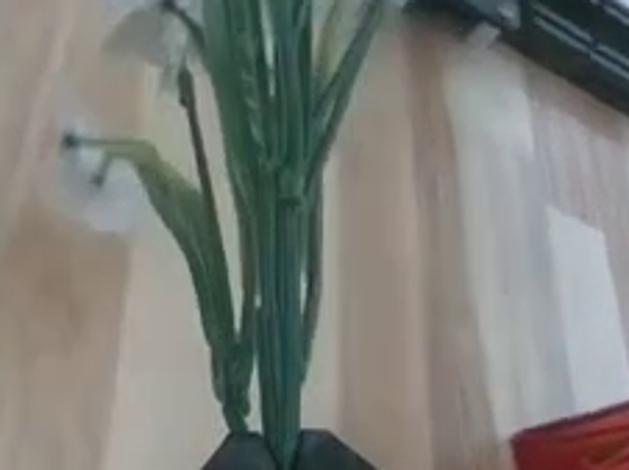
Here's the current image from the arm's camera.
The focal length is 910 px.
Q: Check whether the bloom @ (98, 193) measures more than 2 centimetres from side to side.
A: yep
